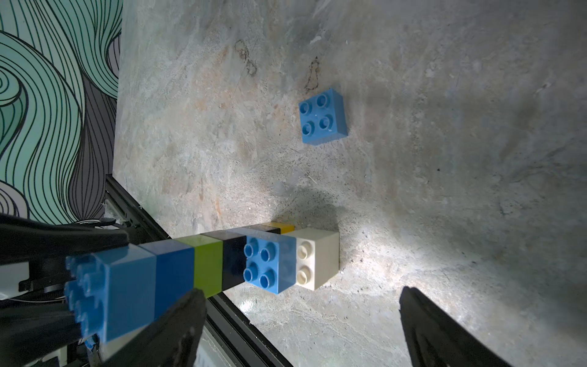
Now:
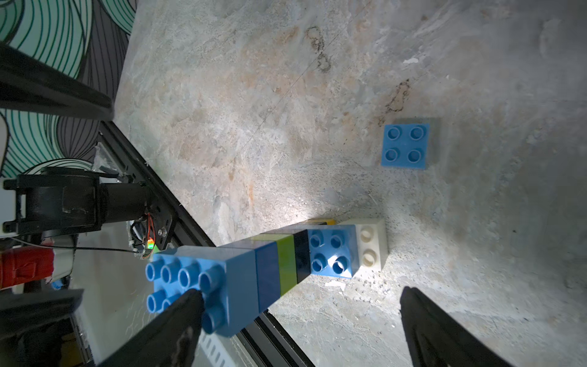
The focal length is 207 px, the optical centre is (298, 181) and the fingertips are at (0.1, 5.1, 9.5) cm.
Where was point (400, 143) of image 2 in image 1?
[312, 115]
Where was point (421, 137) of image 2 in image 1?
[326, 103]
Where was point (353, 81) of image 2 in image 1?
[276, 75]
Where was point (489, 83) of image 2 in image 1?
[381, 33]
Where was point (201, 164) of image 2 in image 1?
[178, 194]
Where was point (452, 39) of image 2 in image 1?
[342, 8]
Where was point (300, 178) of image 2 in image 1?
[253, 180]
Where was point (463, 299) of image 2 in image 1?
[411, 258]
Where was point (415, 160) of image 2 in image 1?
[325, 126]
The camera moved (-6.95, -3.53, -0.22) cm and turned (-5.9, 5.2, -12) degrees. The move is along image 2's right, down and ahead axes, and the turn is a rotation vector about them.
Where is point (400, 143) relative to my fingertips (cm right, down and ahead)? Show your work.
In image 1: (312, 115)
Lens distortion: small
With the camera's turn undone = (312, 115) rotated by (5.9, -5.2, 12) degrees = (310, 94)
Shift in x = 310 - 400 = -90 px
Pixels from centre = 310 - 298 = 12 px
Depth = (focal length * move right - pixels from centre * move ahead) / shift = (207 * (-6.95) - 12 * (-0.22)) / (-90) = (-1438.65 - (-2.64)) / (-90) = -1436.01 / (-90) = 16.0 cm
Right of the camera ≈ 7.9 cm
Down from the camera ≈ -2.7 cm
Offset = (right, down, depth) - fingertips = (7.9, -2.7, 16.0) - (0.1, 5.1, 9.5) = (7.8, -7.8, 6.5) cm
Between the fingers? no
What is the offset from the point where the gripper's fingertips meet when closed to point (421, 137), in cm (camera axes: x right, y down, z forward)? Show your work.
In image 1: (326, 103)
Lens distortion: small
With the camera's turn undone = (326, 103) rotated by (5.9, -5.2, 12) degrees = (326, 85)
Shift in x = 326 - 421 = -95 px
Pixels from centre = 326 - 298 = 28 px
Depth = (focal length * move right - pixels from centre * move ahead) / shift = (207 * (-6.95) - 28 * (-0.22)) / (-95) = (-1438.65 - (-6.16)) / (-95) = -1432.49 / (-95) = 15.1 cm
Right of the camera ≈ 9.0 cm
Down from the camera ≈ -3.0 cm
Offset = (right, down, depth) - fingertips = (9.0, -3.0, 15.1) - (0.1, 5.1, 9.5) = (8.9, -8.1, 5.6) cm
Between the fingers? no
